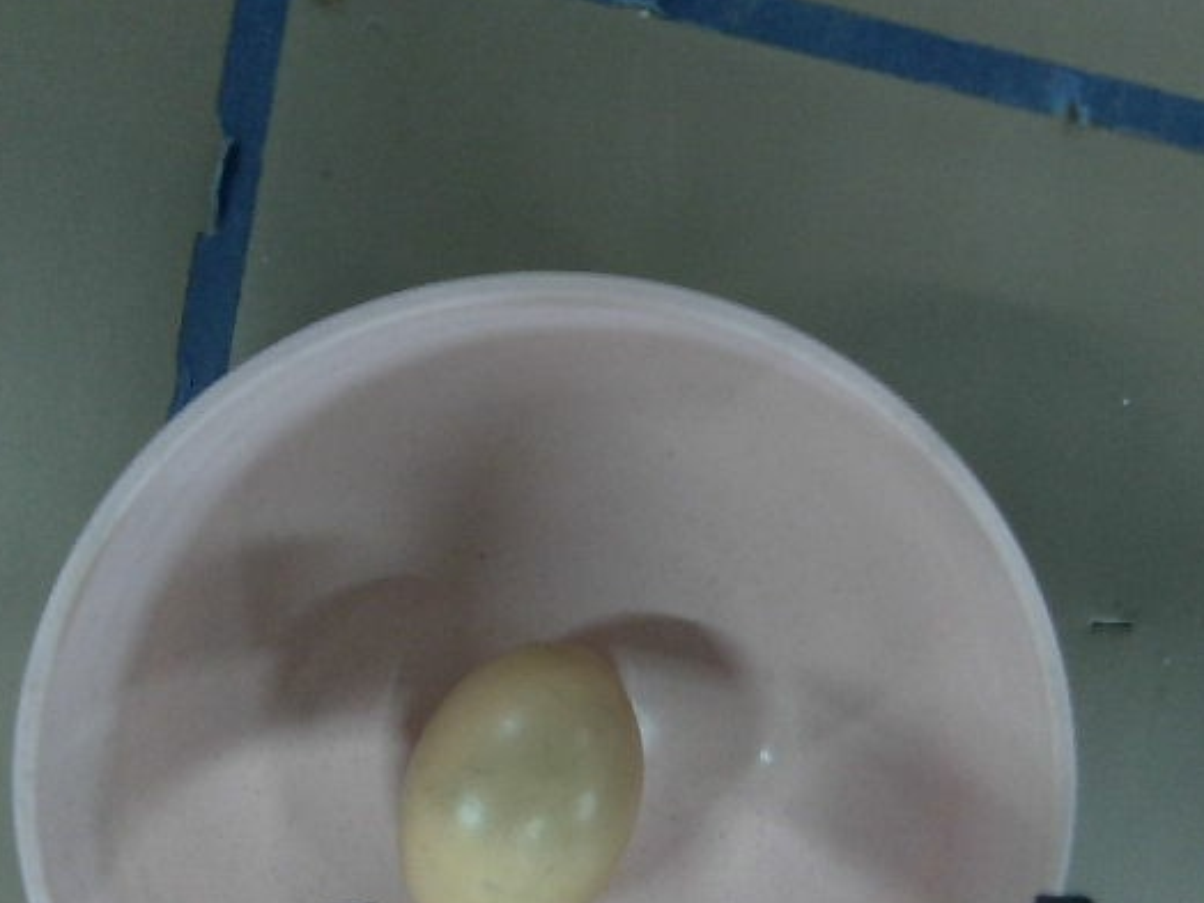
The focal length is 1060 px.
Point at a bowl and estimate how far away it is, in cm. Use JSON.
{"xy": [839, 568], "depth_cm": 19.5}
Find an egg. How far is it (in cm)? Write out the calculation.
Location: (522, 793)
Edge pixels: (400, 800), (639, 800)
Size in pixels = 639 - 400 = 239 px
True size ~ 4.2 cm
Distance = focal length * true size / size in pixels = 1060 * 4.2 / 239 = 18.6 cm
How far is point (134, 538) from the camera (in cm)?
14.4
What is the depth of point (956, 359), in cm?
21.3
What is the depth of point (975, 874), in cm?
17.4
